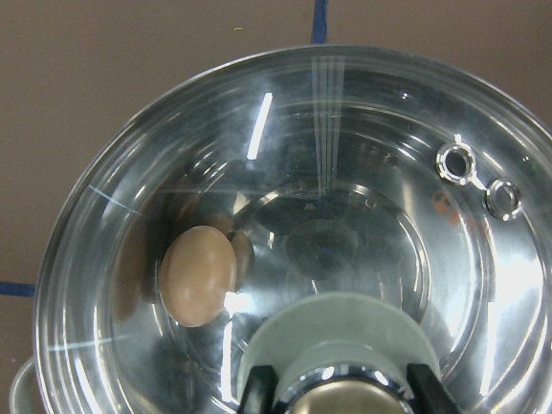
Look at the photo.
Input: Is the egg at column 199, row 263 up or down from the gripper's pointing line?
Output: It's up.
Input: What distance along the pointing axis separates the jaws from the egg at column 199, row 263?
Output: 8.5 cm from the fingertips.
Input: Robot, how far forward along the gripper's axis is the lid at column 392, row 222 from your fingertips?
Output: 10.8 cm forward.
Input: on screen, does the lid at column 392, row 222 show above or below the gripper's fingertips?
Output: In the picture, the lid at column 392, row 222 is above the gripper's fingertips.
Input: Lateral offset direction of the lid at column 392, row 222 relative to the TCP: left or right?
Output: I'd say right.
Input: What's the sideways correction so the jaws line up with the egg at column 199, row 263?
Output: It comes to 7.0 cm to the left.
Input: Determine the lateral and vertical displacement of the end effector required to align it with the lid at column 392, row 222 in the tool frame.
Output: Go 3.9 cm to the right and 5.0 cm up.
